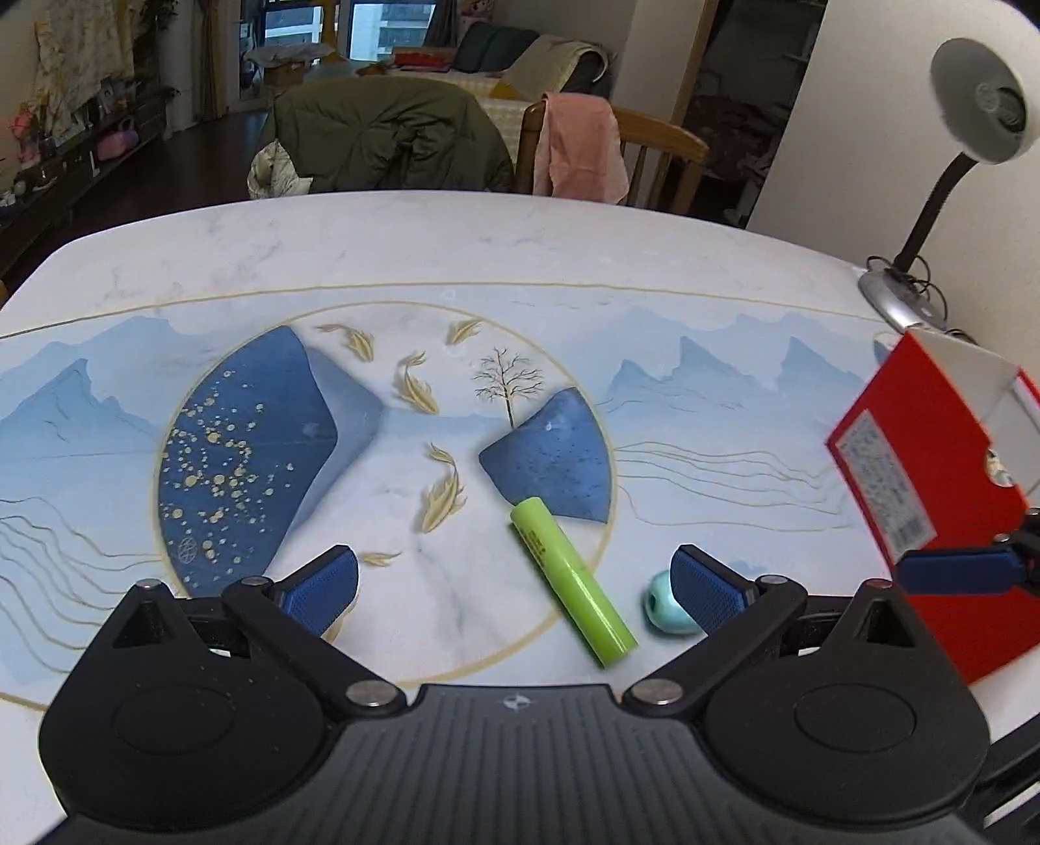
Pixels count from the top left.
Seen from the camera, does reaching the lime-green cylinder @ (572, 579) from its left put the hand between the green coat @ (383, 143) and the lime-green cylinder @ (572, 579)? yes
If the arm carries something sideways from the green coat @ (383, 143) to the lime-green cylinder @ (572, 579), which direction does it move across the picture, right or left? right
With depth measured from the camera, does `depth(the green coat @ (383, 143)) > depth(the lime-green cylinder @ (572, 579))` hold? yes
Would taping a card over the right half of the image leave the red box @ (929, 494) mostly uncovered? no
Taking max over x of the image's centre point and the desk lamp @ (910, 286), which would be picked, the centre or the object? the object
